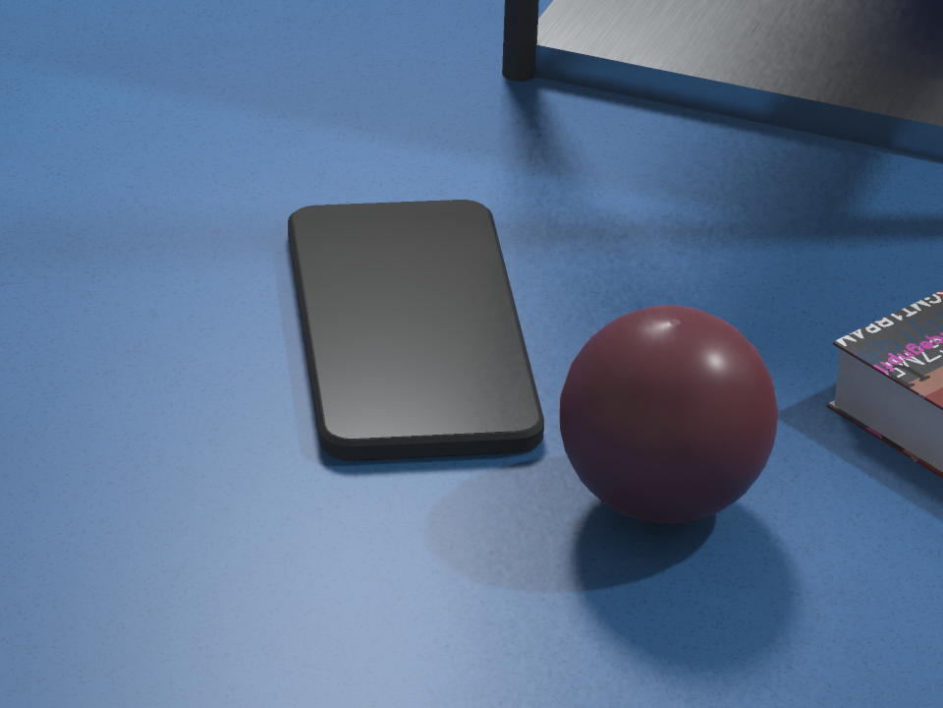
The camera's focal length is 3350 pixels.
How far into the scene is the phone at 412,331, counting from the camera? 1105 millimetres
Is the ball at 668,414 less than 2400 millimetres out from the lens? yes
What distance separates the spot at 503,383 from the camera? 1081 millimetres
Estimate the camera's range to the spot at 605,251. 1168 millimetres
Measure the ball at 668,414 to the phone at 412,331, straight line. 142 millimetres
Q: distance between the spot at 74,345 and the spot at 753,90? 288 millimetres
Tell me the distance from the viewpoint to the spot at 40,154. 1213 millimetres
Give me the range from the camera to the spot at 526,58. 1266 millimetres
